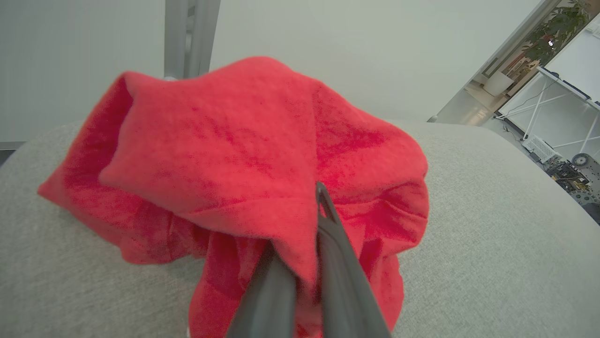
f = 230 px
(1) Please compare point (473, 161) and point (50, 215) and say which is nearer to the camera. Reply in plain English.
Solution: Between point (50, 215) and point (473, 161), the nearer to the camera turns out to be point (50, 215).
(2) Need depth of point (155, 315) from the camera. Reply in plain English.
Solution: Looking through the camera, point (155, 315) is about 4.3 inches away.
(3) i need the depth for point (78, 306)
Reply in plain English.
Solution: The distance from the camera to point (78, 306) comes out to 4.1 inches.
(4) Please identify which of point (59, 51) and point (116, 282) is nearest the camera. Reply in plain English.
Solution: Between point (59, 51) and point (116, 282), the one that comes first in depth is point (116, 282).
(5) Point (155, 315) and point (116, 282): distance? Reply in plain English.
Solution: The Euclidean distance from point (155, 315) to point (116, 282) measures 1.1 inches.
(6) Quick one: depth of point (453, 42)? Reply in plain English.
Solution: The estimated depth of point (453, 42) from the camera is 27.5 inches.
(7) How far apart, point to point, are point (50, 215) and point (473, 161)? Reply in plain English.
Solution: Point (50, 215) and point (473, 161) sit about 20.9 inches from each other.
